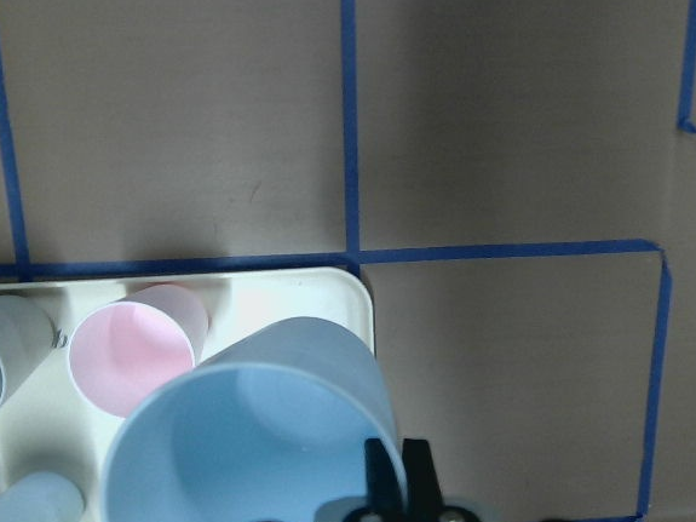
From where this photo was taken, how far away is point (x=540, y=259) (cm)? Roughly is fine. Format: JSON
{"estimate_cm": 42}
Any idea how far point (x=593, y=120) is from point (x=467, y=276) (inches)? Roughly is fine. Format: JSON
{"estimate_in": 6}
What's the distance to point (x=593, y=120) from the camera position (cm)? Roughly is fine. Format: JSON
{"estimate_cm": 40}
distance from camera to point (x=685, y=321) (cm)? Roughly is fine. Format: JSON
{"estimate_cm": 43}
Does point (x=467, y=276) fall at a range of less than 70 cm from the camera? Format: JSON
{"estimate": true}
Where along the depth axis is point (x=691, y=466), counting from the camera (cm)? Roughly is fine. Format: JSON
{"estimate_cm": 46}
